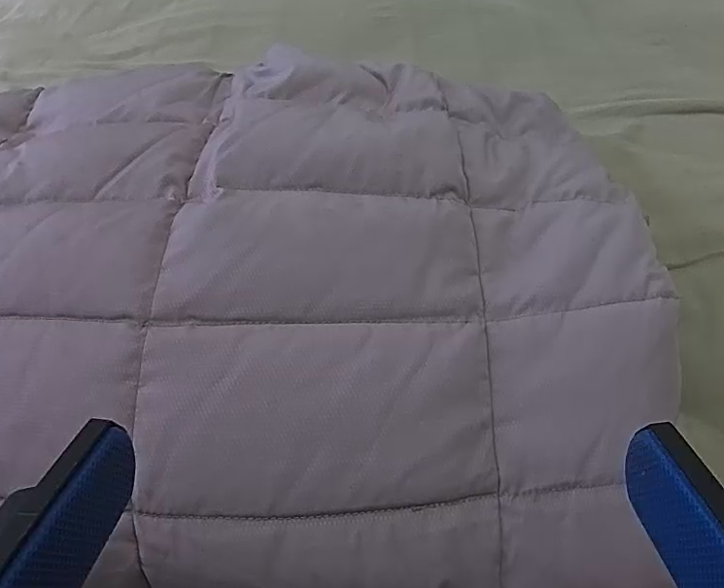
**Question:** So how much further back is the spot at pixel (223,16) than the spot at pixel (206,469), then?
A) 17.3 cm
B) 7.9 cm
C) 83.4 cm
D) 38.0 cm
**Answer:** D

**Question:** So how much further back is the spot at pixel (566,175) than the spot at pixel (533,328), then?
A) 14.8 cm
B) 6.8 cm
**Answer:** B

**Question:** So how much further back is the spot at pixel (642,260) than the spot at pixel (273,476), then?
A) 6.4 cm
B) 12.7 cm
**Answer:** A

**Question:** If I'm looking through this camera, how far away is the spot at pixel (442,272)?
A) 76.8 cm
B) 129.3 cm
C) 45.6 cm
D) 27.1 cm
**Answer:** D

